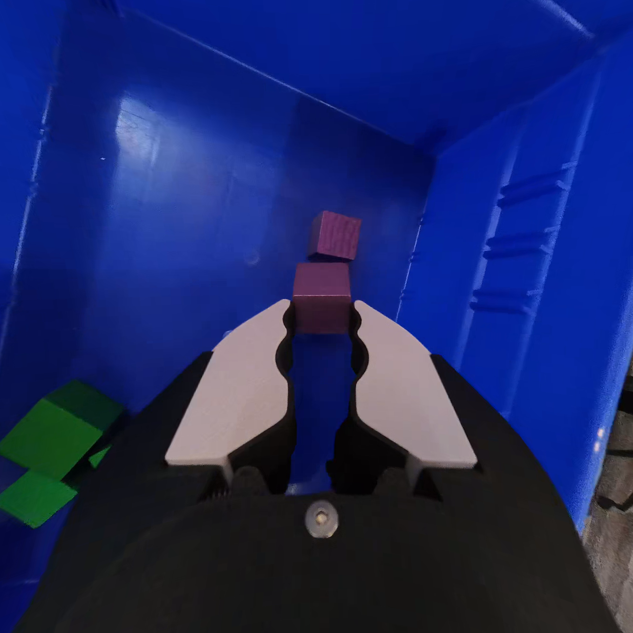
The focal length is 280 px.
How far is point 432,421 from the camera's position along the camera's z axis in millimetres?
70

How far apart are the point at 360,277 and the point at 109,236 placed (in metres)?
0.12

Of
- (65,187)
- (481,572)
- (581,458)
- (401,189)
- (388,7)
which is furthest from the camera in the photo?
(401,189)

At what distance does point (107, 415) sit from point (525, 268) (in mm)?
183

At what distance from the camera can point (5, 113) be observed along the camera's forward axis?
105mm

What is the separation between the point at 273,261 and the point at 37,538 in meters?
0.17

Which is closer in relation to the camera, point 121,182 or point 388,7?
point 388,7

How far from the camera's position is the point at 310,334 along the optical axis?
161 mm

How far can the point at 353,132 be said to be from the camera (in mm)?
156

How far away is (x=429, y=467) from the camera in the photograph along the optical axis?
0.199 feet

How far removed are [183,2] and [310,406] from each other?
0.19 metres

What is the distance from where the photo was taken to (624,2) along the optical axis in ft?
0.28

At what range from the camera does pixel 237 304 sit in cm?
14.8

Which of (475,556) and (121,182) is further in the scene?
(121,182)

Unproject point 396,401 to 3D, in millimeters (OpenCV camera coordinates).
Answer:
(22, 23, 76)

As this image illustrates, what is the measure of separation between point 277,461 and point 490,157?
15.9 cm

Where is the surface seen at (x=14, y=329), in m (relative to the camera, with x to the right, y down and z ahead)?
(-0.129, 0.006, 0.124)

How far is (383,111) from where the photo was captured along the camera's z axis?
14.7cm

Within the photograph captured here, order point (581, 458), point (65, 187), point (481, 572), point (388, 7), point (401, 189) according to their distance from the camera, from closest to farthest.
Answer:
point (481, 572)
point (581, 458)
point (388, 7)
point (65, 187)
point (401, 189)

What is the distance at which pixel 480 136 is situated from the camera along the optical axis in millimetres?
142

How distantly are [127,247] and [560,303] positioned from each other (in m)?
0.18

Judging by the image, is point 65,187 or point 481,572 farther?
point 65,187

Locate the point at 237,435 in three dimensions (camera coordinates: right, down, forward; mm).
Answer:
(-19, 28, 67)
